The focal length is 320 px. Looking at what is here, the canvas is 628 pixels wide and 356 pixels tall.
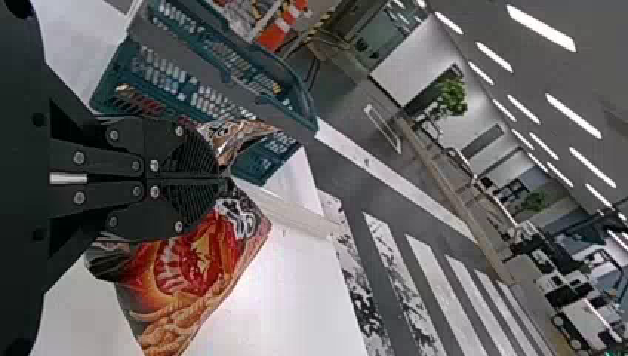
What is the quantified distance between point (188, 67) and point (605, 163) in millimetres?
8302

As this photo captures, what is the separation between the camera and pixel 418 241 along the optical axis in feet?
11.609

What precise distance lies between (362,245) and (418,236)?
4.616 ft

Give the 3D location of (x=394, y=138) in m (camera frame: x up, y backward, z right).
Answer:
(0.789, -6.695, 1.572)

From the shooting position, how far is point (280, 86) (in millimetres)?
692

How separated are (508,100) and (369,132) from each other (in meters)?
5.683

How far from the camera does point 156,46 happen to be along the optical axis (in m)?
0.397

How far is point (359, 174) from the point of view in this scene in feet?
11.631

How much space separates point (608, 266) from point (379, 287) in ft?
35.445

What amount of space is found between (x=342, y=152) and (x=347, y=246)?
60.58 inches

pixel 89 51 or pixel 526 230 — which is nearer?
pixel 89 51

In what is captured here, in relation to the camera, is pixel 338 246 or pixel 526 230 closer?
pixel 338 246

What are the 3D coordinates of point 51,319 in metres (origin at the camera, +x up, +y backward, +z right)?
(-0.120, -0.269, -0.225)

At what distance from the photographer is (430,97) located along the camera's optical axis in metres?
9.213

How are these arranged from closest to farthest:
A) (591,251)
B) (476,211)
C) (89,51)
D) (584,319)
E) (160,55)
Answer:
1. (160,55)
2. (89,51)
3. (584,319)
4. (476,211)
5. (591,251)

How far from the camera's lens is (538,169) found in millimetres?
9390

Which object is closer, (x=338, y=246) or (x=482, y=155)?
(x=338, y=246)

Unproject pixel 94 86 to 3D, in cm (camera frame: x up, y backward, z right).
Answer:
(13.1, -46.4, -32.7)

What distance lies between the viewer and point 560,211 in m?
9.945

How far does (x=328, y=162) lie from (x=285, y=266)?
8.517ft

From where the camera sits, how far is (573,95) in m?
5.214

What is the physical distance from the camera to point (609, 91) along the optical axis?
4.175 meters

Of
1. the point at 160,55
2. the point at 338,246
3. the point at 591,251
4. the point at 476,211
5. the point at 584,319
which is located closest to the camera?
the point at 160,55
